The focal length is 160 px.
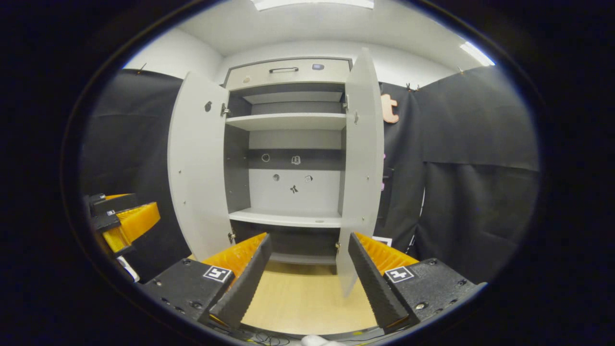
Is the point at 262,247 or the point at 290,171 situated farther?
the point at 290,171

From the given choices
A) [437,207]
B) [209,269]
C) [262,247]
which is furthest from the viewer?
[437,207]

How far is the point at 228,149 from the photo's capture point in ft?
1.352

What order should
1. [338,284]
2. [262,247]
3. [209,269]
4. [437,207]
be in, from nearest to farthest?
1. [209,269]
2. [262,247]
3. [338,284]
4. [437,207]

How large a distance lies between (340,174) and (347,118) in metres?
0.262

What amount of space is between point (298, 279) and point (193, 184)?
0.485 metres

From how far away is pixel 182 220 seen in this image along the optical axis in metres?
0.237

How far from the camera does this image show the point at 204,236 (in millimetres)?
297

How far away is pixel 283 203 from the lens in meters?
0.598

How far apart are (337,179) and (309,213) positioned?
0.178m

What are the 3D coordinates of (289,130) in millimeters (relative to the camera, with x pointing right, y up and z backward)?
(-69, 191, -532)

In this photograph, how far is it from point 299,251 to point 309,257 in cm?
4.5

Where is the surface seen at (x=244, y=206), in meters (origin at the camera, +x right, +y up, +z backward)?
(-0.241, -0.127, -0.535)

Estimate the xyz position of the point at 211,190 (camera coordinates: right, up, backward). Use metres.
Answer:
(-0.251, -0.040, -0.337)

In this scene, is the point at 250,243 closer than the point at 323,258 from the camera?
Yes

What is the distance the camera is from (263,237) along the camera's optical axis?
135mm

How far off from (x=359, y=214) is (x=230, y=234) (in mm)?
392

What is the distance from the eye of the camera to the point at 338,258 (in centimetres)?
41.8

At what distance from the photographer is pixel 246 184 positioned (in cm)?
55.3

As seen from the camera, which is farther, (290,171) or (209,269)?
(290,171)

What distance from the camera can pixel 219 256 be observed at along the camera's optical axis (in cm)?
8.7

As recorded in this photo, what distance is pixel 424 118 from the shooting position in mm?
590

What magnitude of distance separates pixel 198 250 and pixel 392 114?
0.979 m
